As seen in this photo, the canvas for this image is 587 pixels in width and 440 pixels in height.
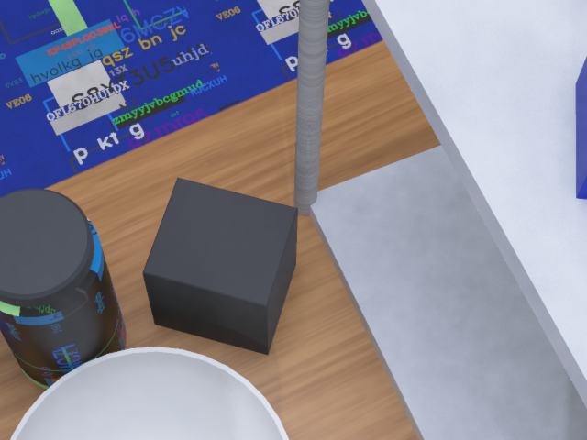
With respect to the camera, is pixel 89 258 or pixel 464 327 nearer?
pixel 89 258

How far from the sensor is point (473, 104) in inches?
20.21

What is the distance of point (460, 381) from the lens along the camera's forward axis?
764 mm

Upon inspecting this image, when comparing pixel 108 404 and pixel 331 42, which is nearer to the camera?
pixel 108 404

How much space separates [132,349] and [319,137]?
0.548ft

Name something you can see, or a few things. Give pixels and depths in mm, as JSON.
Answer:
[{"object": "box", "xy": [222, 265], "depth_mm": 722}]

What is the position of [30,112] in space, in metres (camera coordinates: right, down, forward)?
(-0.331, -0.136, 1.572)

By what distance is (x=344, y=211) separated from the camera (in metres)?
0.815

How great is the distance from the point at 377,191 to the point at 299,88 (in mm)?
149

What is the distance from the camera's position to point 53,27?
5.347ft

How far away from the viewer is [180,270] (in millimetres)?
720

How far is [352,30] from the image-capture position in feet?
5.357

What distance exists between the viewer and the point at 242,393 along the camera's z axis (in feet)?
2.404

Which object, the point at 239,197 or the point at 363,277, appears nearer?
the point at 239,197

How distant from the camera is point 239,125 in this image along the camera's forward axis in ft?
2.820

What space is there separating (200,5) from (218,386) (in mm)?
987

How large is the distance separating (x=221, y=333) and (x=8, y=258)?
17.0 centimetres

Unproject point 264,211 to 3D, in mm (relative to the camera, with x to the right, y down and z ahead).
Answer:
(-17, -5, 738)
